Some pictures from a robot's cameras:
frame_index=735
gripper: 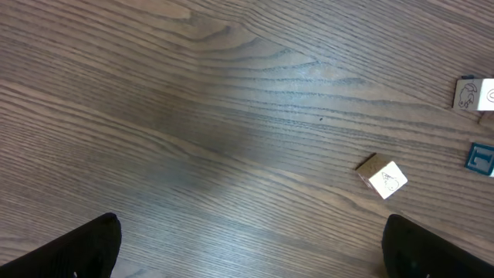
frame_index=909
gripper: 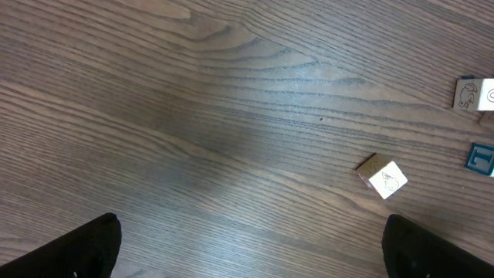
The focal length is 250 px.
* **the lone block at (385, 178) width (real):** 34 mm.
